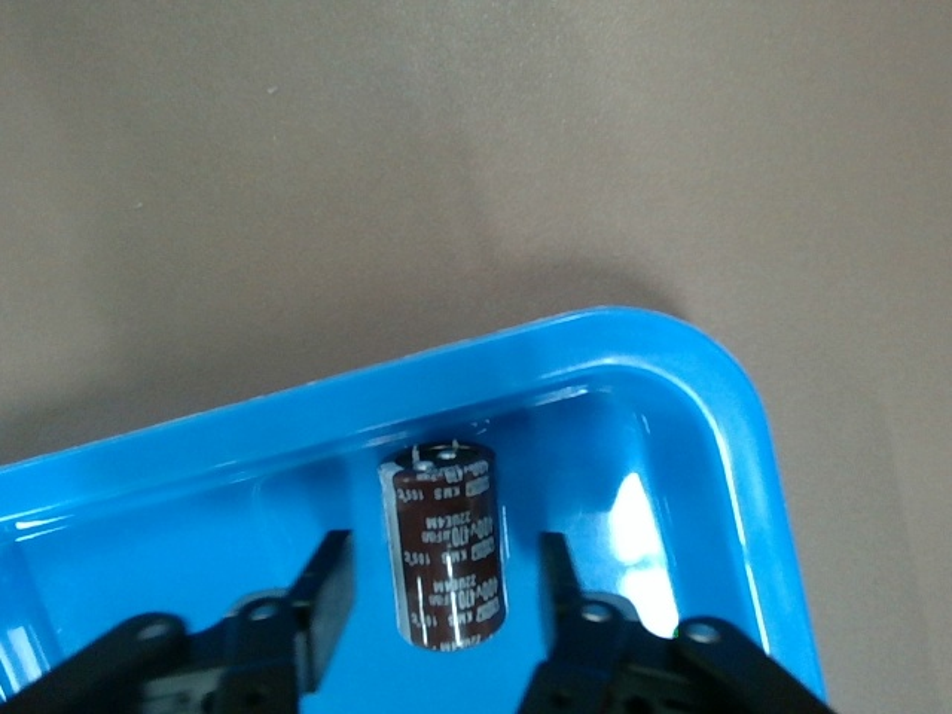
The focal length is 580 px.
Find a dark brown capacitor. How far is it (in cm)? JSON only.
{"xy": [442, 557], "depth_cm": 13.7}
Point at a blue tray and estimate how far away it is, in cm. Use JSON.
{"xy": [714, 417], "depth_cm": 12.6}
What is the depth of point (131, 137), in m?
0.158
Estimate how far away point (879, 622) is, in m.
0.166
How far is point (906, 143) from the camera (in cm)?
14.7
